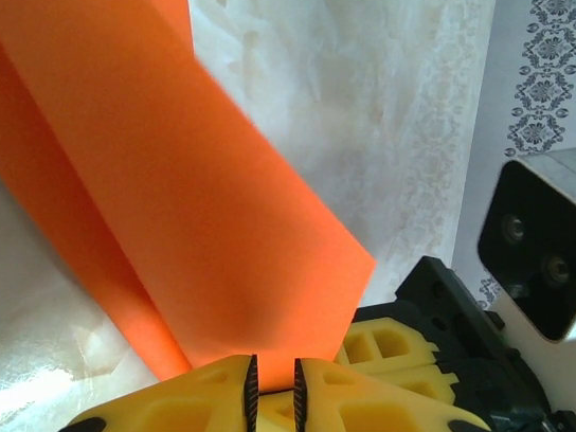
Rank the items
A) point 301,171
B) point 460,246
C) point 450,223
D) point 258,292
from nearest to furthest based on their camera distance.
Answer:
1. point 258,292
2. point 301,171
3. point 450,223
4. point 460,246

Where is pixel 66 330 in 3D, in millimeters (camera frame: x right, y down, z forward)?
(-53, 28, 97)

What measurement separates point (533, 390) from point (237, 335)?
10.2cm

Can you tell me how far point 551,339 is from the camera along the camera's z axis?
0.12m

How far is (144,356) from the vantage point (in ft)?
0.38

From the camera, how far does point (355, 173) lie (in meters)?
0.24

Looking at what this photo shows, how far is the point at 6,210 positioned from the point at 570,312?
0.14 meters

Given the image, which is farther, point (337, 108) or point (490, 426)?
point (337, 108)

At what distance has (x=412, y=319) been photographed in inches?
5.67

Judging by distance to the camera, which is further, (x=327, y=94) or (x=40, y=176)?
(x=327, y=94)

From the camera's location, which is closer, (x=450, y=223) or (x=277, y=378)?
(x=277, y=378)

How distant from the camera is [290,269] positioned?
96 mm

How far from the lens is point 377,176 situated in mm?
271

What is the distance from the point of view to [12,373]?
8.7 cm

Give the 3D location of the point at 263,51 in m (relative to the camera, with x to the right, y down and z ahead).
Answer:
(-0.009, -0.058, 0.147)

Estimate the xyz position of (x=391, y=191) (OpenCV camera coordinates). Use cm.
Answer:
(7.3, -1.8, 30.0)

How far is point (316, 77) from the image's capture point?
0.597 ft

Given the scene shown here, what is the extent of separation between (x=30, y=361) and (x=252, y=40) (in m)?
0.12

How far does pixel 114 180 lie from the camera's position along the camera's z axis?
0.296ft

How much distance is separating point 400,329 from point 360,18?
0.15 metres

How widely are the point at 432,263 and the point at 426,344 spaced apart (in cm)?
4.2

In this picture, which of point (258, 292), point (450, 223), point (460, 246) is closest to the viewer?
point (258, 292)

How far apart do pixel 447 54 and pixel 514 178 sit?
0.30 m
